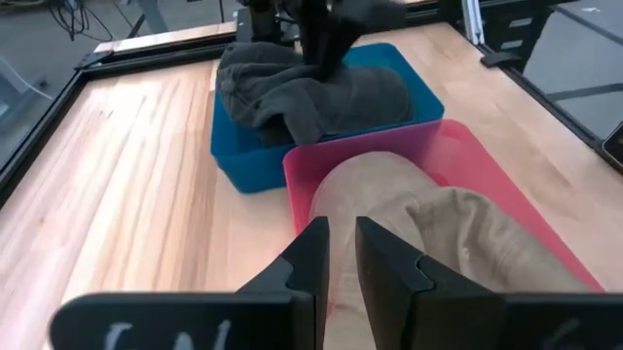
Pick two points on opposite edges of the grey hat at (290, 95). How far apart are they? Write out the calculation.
Real size ~ 22.4 cm
Opposite edges: (217, 79), (406, 120)
Apparent size = sqrt((406 - 217)**2 + (120 - 79)**2) = 193 px
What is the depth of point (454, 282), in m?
0.062
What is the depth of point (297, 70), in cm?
33.4
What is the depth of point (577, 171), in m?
0.348
